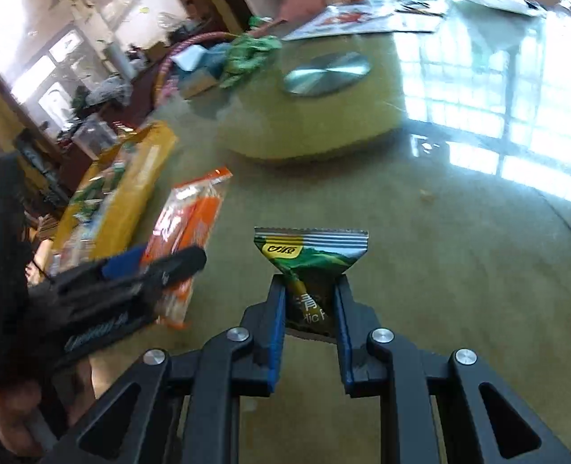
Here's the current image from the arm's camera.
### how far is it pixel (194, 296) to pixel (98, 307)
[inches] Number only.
5.8

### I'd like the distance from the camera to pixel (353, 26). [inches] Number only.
15.3

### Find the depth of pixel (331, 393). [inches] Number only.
6.0

